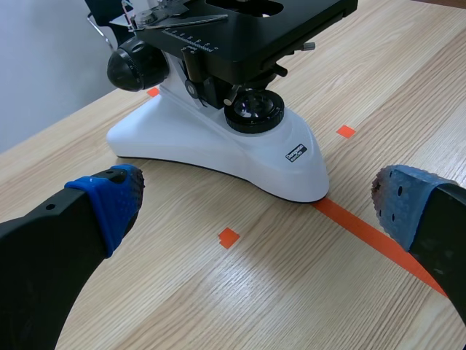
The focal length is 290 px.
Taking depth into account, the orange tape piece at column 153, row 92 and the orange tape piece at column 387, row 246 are seventeen inches apart.
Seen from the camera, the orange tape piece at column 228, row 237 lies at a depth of twelve inches.
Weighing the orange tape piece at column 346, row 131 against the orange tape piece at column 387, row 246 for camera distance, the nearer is the orange tape piece at column 387, row 246.
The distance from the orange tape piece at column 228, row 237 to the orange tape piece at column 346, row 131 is eight inches.
